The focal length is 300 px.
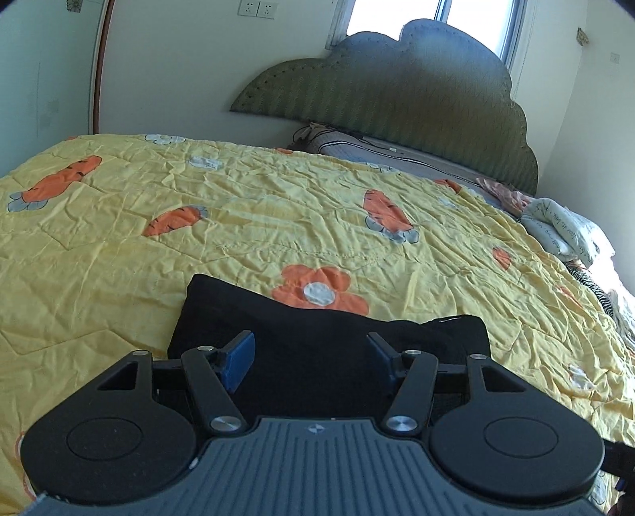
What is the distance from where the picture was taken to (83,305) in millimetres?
204

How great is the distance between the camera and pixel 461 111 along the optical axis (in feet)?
4.63

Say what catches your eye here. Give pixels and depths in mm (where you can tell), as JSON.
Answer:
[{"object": "yellow carrot-print quilt", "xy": [278, 223], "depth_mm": 402}, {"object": "black pants", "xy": [319, 343]}, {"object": "green padded headboard", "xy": [419, 99], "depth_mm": 1345}]

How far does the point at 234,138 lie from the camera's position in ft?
4.41

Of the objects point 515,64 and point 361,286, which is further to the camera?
point 515,64

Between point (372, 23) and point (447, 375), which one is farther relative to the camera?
point (372, 23)

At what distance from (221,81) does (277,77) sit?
0.881ft

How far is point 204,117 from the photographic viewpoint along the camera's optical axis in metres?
1.26

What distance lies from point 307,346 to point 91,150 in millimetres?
625

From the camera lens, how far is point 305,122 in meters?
1.35

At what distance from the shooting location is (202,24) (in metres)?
0.99

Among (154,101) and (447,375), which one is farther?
(154,101)

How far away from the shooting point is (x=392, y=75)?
1255 millimetres

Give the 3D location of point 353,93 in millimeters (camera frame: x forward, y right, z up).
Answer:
(1291, 174, 797)

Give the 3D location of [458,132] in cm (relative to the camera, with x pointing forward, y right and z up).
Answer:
(148.4, 81.2, 73.3)

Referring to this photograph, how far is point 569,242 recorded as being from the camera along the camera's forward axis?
0.75 metres

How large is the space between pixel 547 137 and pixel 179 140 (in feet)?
7.69

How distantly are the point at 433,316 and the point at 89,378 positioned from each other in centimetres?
34.3
